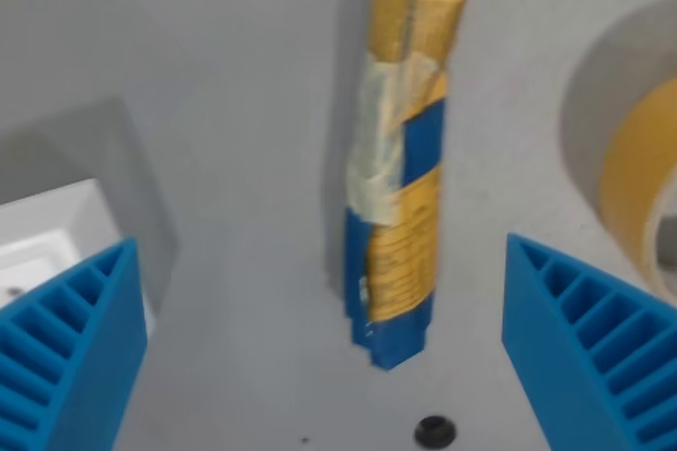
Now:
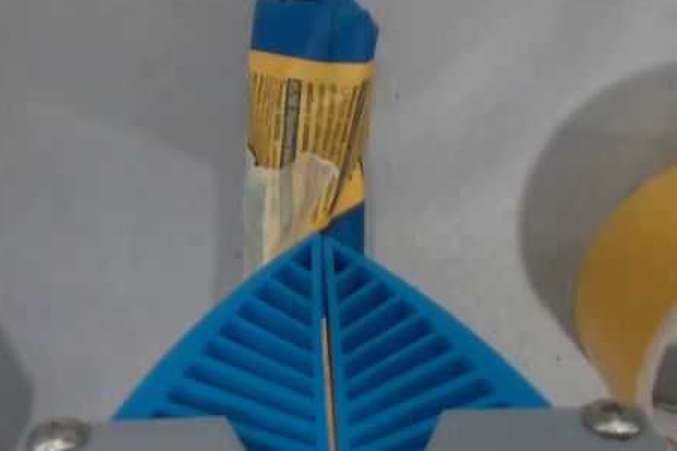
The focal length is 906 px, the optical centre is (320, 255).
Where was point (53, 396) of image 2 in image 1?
[195, 248]
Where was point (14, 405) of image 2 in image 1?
[164, 254]
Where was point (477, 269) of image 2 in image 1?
[525, 154]
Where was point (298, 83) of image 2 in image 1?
[415, 0]
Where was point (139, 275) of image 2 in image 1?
[268, 153]
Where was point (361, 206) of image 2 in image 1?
[444, 99]
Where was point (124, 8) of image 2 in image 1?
out of view
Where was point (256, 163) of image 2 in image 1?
[377, 59]
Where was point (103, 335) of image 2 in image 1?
[236, 201]
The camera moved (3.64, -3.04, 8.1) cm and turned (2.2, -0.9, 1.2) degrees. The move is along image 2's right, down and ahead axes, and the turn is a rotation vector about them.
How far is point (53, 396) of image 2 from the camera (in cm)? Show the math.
In image 1: (195, 248)
Lens distortion: small
With the camera's turn undone = (195, 248) rotated by (-2.2, 0.9, -1.2) degrees = (210, 285)
Shift in x = 210 - 53 = 157 px
Pixels from centre = 210 - 320 = -110 px
Depth = (focal length * move right - pixels from centre * move ahead) / shift = (906 * 3.64 - (-110) * 8.1) / 157 = (3297.84 - (-891)) / 157 = 4188.84 / 157 = 26.7 cm
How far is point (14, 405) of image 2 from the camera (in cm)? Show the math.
In image 1: (164, 254)
Lens distortion: small
With the camera's turn undone = (164, 254) rotated by (-2.2, 0.9, -1.2) degrees = (179, 292)
Shift in x = 179 - 14 = 165 px
Pixels from centre = 179 - 320 = -141 px
Depth = (focal length * move right - pixels from centre * move ahead) / shift = (906 * 3.64 - (-141) * 8.1) / 165 = (3297.84 - (-1142.1)) / 165 = 4439.94 / 165 = 26.9 cm
